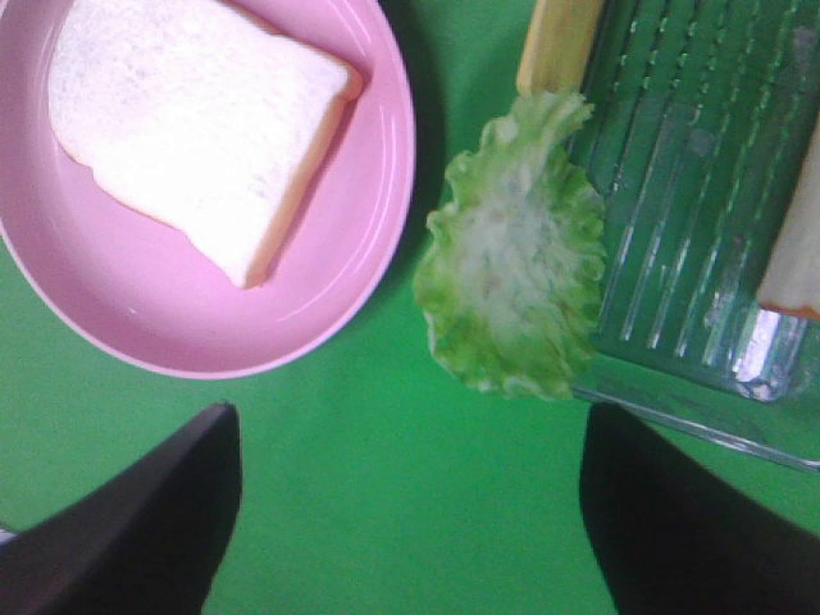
- For the next grasp on the lettuce, shift left or shift right? Reply in plain English.
- Looks like right.
- Q: lateral offset of the plate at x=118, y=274 from the end effector's fingertips. Reply in plain English.
- 13.7cm left to line up with the plate.
- How far forward must the end effector still travel before its fingertips draw even with the plate? Reply in plain English.
- Roughly 19.4cm.
- Along the approach direction, how far must the gripper still advance to reach the lettuce? Reply in plain English.
- Still 11.2cm.
